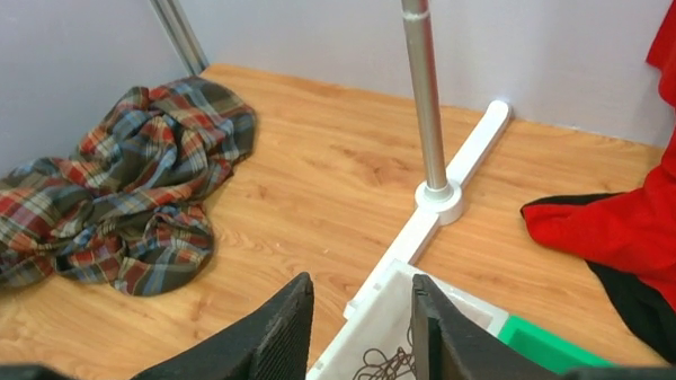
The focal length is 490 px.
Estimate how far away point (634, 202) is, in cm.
51.7
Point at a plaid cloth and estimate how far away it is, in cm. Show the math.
Pixel: (90, 217)
Edges: (5, 288), (255, 122)
Span in pixels = sqrt((255 - 5)^2 + (288 - 122)^2) = 300 px
Physical span ≈ 38.5 cm
Distance = focal length * physical span / span in pixels = 490 * 38.5 / 300 = 62.9 cm
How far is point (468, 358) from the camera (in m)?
0.083
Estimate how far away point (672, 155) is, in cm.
53.0
